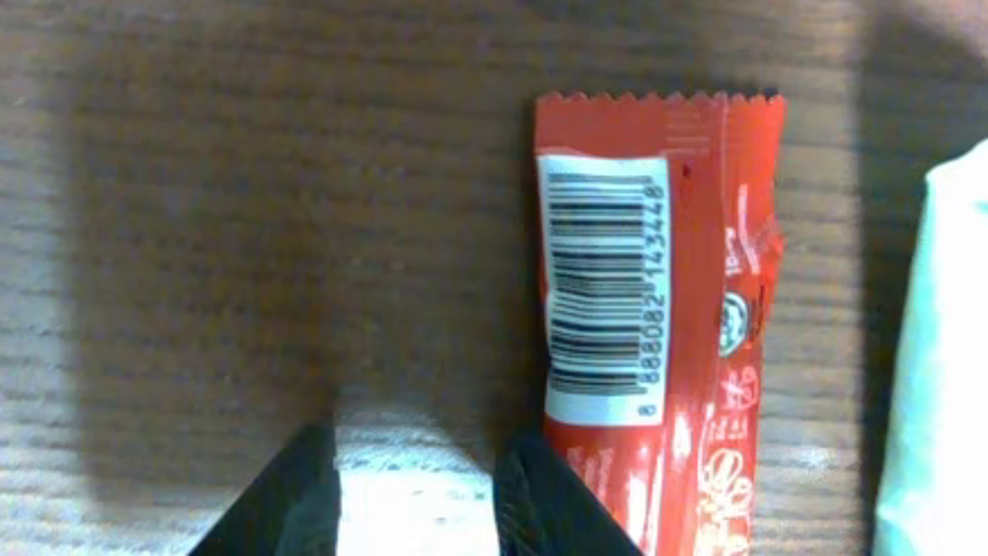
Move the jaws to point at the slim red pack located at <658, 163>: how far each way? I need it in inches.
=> Move the gripper 1.2 inches to the right and 1.5 inches up.
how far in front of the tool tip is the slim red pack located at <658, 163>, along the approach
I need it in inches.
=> 0.4 inches along the approach axis.
